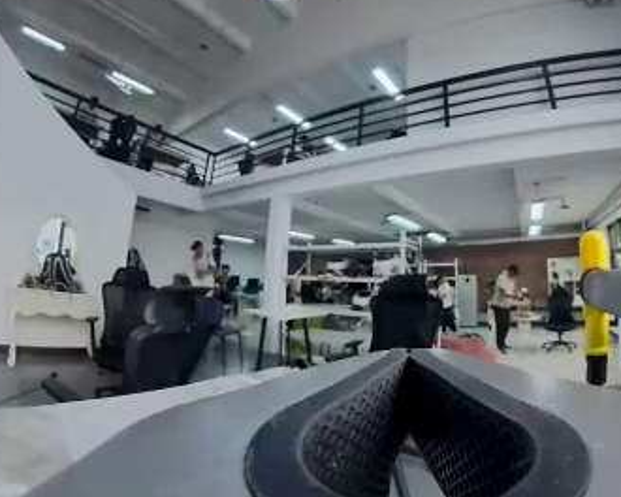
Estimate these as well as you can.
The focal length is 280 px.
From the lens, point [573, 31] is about 193.9 centimeters away.
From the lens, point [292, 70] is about 503.3 centimeters away.
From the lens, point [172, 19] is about 512.5 centimeters away.
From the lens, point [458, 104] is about 290.7 centimeters away.
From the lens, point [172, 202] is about 563.1 centimeters away.
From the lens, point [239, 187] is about 506.1 centimeters away.
